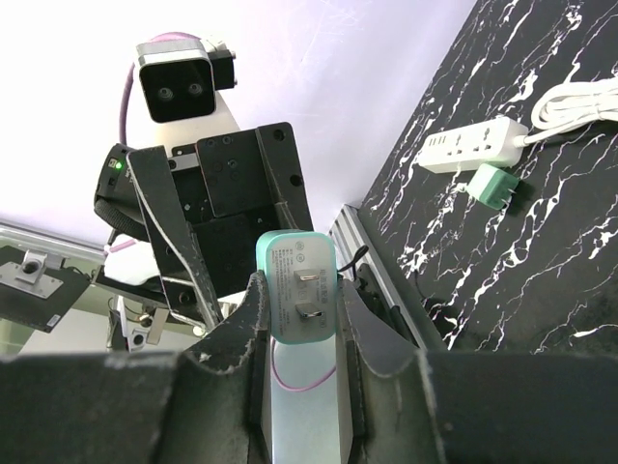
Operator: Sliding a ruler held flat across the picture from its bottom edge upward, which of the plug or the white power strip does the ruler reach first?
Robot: the plug
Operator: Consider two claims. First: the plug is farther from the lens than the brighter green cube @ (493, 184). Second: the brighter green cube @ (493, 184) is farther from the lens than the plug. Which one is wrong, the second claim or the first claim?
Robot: the first claim
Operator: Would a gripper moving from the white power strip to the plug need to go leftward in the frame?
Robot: yes
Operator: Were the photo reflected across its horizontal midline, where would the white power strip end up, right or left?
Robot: right
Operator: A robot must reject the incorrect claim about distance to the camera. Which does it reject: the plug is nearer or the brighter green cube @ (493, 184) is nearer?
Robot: the brighter green cube is nearer
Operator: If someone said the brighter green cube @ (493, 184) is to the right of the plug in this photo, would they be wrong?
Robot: no
